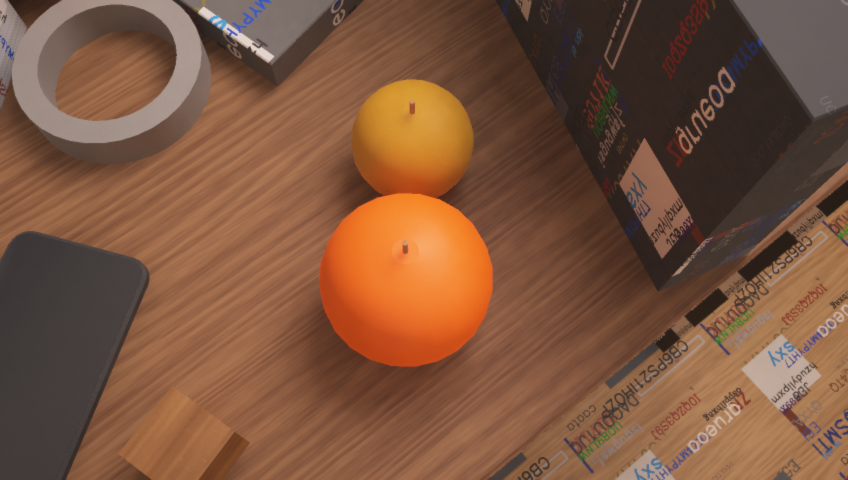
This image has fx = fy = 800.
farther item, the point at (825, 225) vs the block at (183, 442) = point at (825, 225)
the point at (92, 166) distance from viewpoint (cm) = 44.6
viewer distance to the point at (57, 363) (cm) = 39.7
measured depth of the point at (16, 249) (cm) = 41.9
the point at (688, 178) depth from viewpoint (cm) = 34.7
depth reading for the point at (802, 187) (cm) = 33.9
